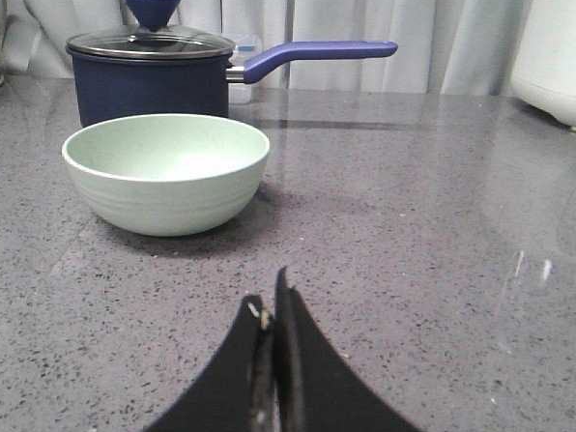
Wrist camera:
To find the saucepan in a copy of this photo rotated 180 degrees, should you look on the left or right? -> Right.
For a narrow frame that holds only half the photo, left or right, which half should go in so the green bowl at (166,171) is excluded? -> Right.
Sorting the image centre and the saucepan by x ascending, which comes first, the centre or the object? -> The object.
